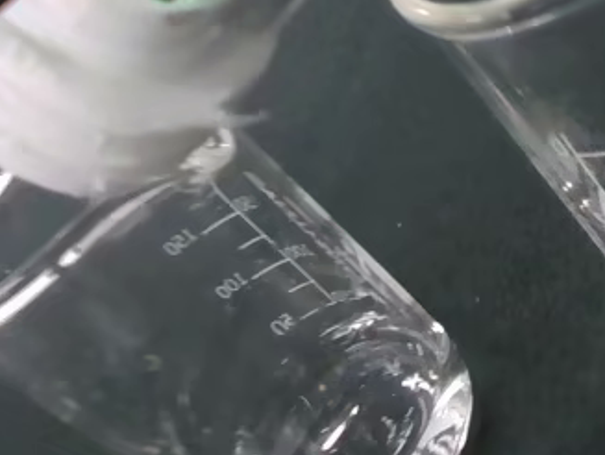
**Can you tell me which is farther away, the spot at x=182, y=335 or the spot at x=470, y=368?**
the spot at x=470, y=368

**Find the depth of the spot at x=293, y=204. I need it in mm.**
217 mm

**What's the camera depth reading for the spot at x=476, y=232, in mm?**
281 mm

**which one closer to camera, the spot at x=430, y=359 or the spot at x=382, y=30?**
the spot at x=430, y=359

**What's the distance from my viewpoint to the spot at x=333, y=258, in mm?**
224 mm

